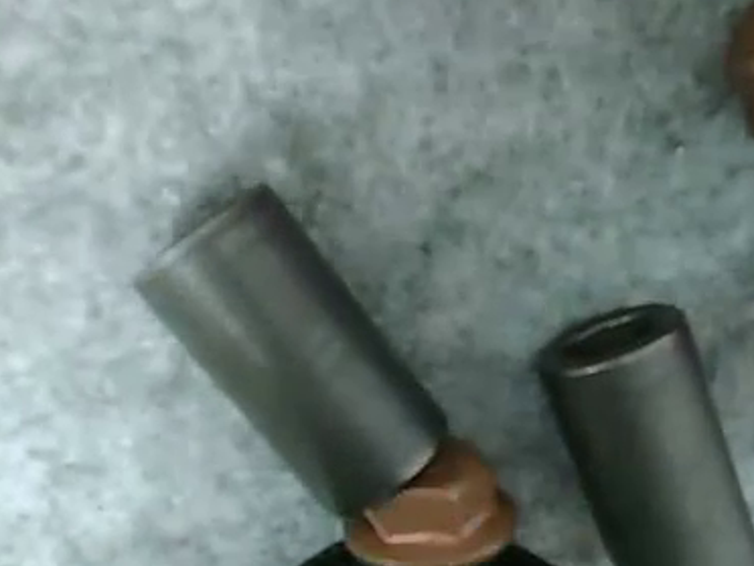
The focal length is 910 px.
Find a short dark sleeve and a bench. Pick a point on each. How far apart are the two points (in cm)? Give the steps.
Short dark sleeve: pixel (647, 459), depth ≈ 10.3 cm
Bench: pixel (319, 55), depth ≈ 10.2 cm
Offset across the image ≈ 5.8 cm
Depth offset = 10.3 - 10.2 = 0.1 cm
Straight-line distance = sqrt(offset across the image^2 + depth offset^2) = sqrt(5.8^2 + 0.1^2) = 5.8 cm
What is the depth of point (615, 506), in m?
0.11
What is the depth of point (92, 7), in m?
0.10
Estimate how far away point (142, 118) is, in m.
0.10
